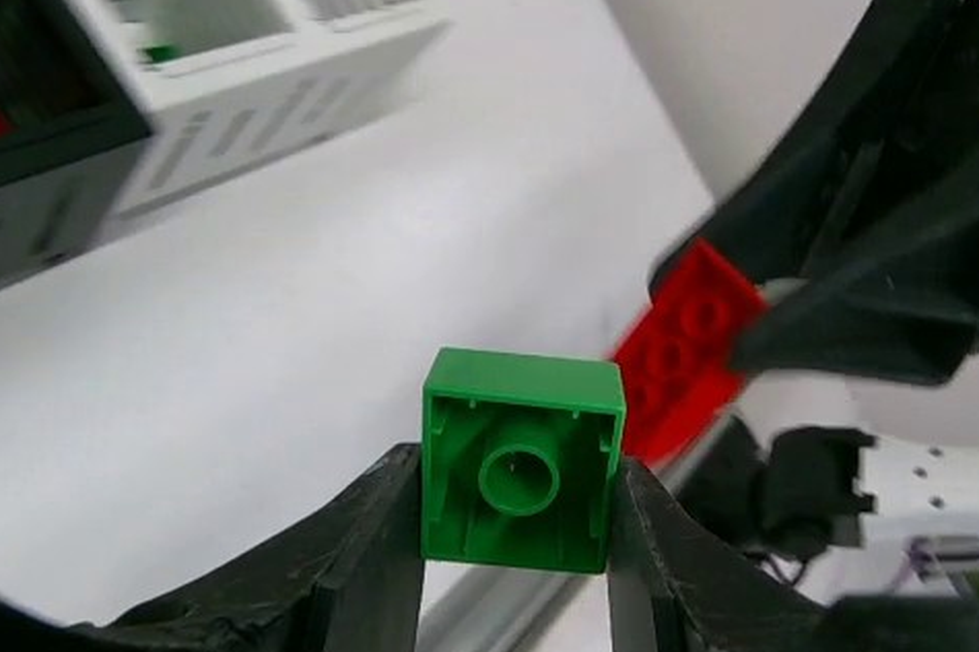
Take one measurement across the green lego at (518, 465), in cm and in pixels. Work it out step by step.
Real span ≈ 3.7 cm
Opposite edges: (510, 566), (528, 357)
Span in the image = √((528 − 510)² + (566 − 357)²) = 210 px
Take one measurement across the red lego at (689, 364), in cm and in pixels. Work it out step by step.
Real span ≈ 3.5 cm
Opposite edges: (636, 326), (735, 397)
Span in the image = √((735 − 636)² + (397 − 326)²) = 122 px
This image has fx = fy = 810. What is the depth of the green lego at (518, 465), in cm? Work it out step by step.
Depth = focal length × real span ÷ span in the image = 810 × 3.7 ÷ 210 = 14.3 cm
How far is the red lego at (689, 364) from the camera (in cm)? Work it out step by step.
Depth = focal length × real span ÷ span in the image = 810 × 3.5 ÷ 122 = 23.2 cm
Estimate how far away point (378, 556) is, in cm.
10.6
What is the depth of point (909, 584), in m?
0.838
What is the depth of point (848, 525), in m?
0.535
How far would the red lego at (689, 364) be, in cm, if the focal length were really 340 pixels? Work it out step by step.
Depth = focal length × real span ÷ span in the image = 340 × 3.5 ÷ 122 = 9.8 cm
